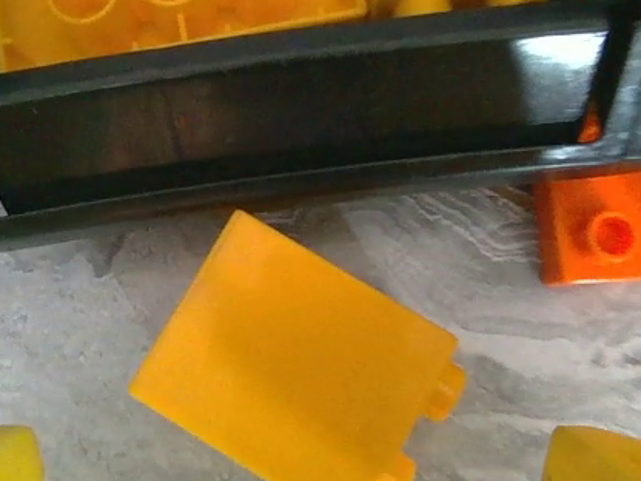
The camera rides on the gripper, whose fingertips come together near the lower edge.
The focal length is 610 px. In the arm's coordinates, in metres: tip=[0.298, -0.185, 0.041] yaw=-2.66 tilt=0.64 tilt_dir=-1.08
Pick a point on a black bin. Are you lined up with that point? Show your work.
Black bin: pixel (291, 117)
Going straight down, the gripper lands at: (291, 461)
Gap right in the picture ≈ 0.001 m
Gap up in the picture ≈ 0.049 m
Picture right, in the arm's axes = (cos(yaw), sin(yaw)) = (cos(-2.66), sin(-2.66)) = (-0.886, -0.463)
Picture up, in the arm's axes = (-sin(yaw), cos(yaw)) = (0.463, -0.886)
Move = gap right × picture right + gap up × picture up = 0.001 × (-0.886, -0.463) + 0.049 × (0.463, -0.886) = (0.022, -0.044) m
New position = tip + move = (0.298, -0.185) + (0.022, -0.044) = (0.320, -0.229) m
Distance to move = √(0.022² + (-0.044)²) = 0.049 m
Lined up (within 0.02 m)? 0.049 ≥ 0.02, so no
